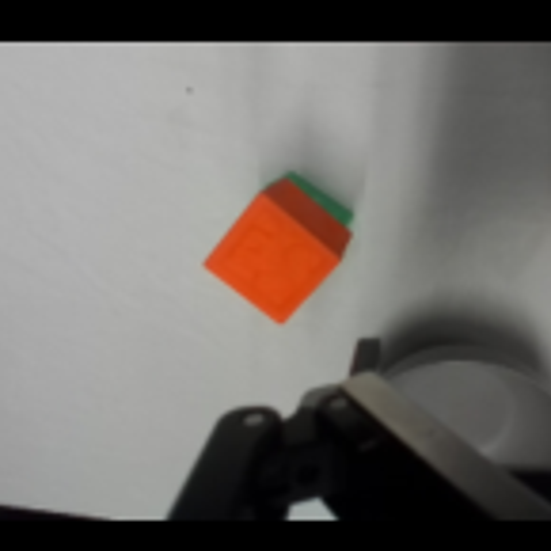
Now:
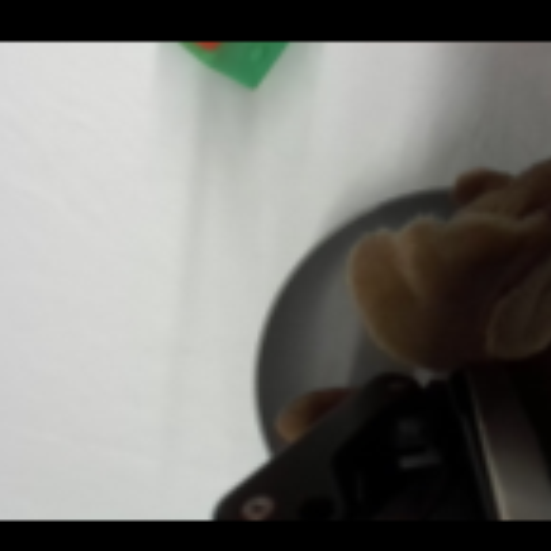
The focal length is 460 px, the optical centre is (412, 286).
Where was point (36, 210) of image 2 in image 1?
[188, 344]
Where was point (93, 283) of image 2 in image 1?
[228, 382]
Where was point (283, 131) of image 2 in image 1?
[339, 292]
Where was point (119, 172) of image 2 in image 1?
[238, 320]
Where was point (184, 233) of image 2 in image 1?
[282, 352]
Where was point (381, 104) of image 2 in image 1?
[400, 273]
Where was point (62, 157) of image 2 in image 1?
[201, 313]
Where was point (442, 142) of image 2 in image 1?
[441, 293]
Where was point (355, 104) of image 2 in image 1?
[383, 274]
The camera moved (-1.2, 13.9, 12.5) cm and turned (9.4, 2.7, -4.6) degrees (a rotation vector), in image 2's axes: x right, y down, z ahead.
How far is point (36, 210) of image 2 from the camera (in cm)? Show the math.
In image 1: (188, 344)
Lens distortion: small
Without the rotation = (188, 344) rotated by (-9.4, -2.7, 4.6) degrees = (145, 405)
Shift in y = 405 - 210 = 195 px
Pixels from centre = 405 - 286 = 119 px
Depth = (focal length * move down - pixels from centre * move ahead) / shift = (460 * 13.9 - 119 * 12.5) / 195 = (6394 - 1487.5) / 195 = 4906.5 / 195 = 25.2 cm
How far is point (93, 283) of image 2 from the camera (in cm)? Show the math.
In image 1: (228, 382)
Lens distortion: small
Without the rotation = (228, 382) rotated by (-9.4, -2.7, 4.6) degrees = (182, 450)
Shift in y = 450 - 283 = 167 px
Pixels from centre = 450 - 286 = 164 px
Depth = (focal length * move down - pixels from centre * move ahead) / shift = (460 * 13.9 - 164 * 12.5) / 167 = (6394 - 2050) / 167 = 4344 / 167 = 26.0 cm
